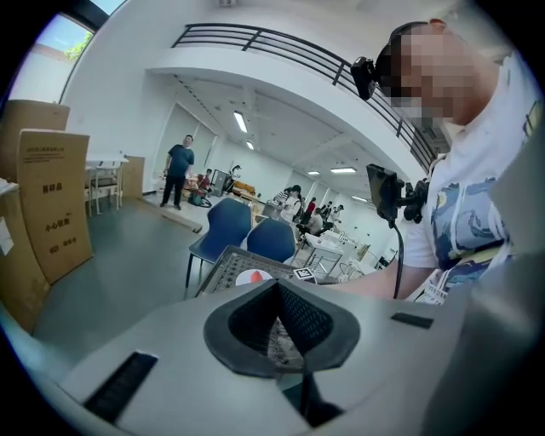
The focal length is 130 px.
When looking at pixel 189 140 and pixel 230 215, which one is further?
pixel 189 140

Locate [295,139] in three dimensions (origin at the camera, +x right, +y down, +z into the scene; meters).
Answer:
(0.646, -2.232, 3.375)

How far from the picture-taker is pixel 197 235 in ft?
6.10

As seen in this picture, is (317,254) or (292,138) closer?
(317,254)

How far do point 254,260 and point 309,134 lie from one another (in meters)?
3.18

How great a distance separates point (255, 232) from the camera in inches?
43.94

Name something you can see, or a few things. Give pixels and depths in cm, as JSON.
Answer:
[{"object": "table", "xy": [222, 268], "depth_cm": 62.7}, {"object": "person", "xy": [178, 171], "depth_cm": 237.0}]

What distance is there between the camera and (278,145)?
444.0 centimetres

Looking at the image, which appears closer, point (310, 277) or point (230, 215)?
point (310, 277)

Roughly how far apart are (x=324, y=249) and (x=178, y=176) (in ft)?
10.85

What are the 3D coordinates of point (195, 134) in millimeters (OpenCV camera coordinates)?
(-2755, -2881, 3705)

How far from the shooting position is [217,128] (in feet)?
15.24

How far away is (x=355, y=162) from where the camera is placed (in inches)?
119.64

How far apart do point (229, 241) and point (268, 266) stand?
1.886 feet

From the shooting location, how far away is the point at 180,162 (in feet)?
7.61

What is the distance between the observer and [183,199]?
3.40 m

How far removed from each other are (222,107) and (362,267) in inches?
187.74

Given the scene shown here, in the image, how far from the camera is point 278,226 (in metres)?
1.18
